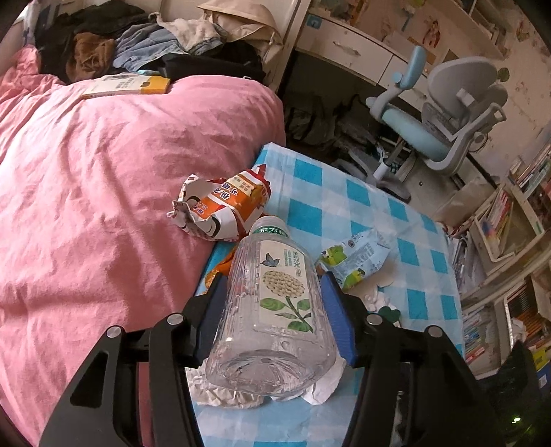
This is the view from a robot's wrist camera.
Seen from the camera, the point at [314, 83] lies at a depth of 124.2 centimeters.
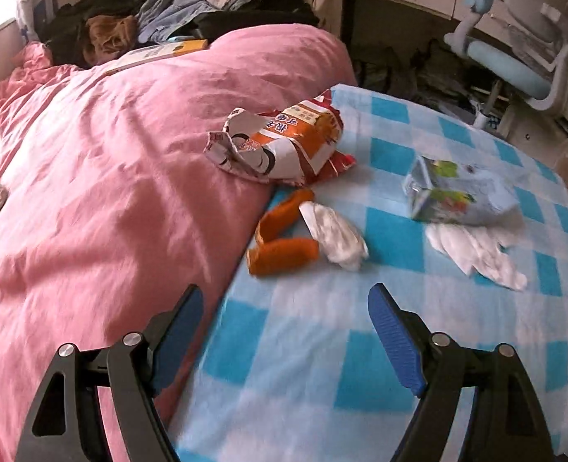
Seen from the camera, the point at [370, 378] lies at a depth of 13.8 centimeters.
